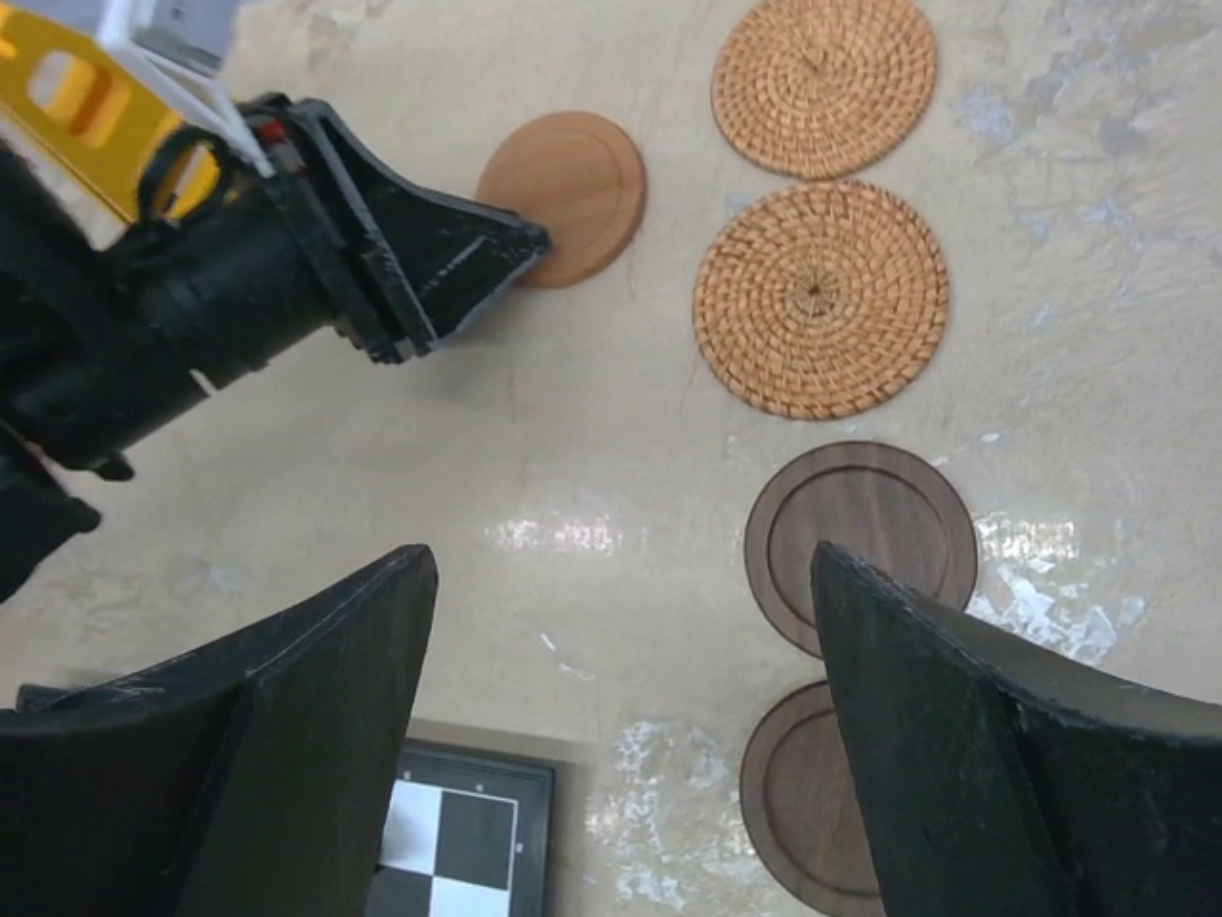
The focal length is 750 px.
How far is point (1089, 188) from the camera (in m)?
0.301
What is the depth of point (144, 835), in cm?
6.2
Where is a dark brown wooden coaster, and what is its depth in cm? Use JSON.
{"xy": [871, 497], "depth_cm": 30.2}
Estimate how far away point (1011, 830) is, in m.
0.071
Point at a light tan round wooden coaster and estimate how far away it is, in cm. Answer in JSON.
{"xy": [566, 170], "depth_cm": 37.2}
